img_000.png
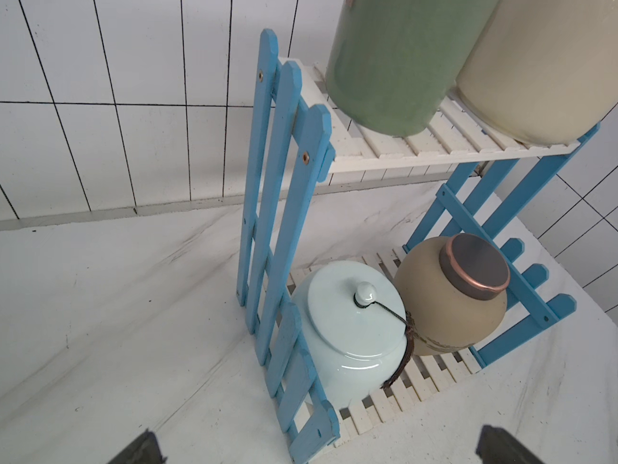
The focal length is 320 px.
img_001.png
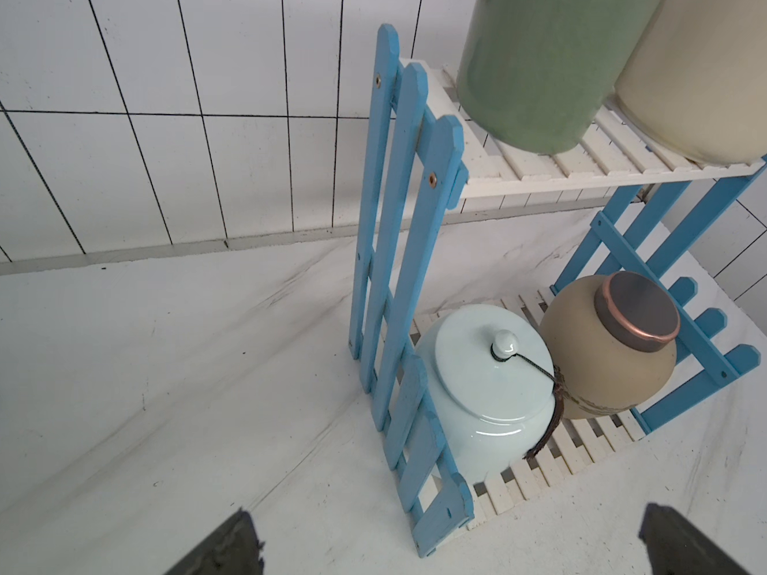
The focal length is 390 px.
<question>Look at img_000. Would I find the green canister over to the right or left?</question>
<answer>Right.</answer>
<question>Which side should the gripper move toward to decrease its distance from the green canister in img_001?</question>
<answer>Right.</answer>
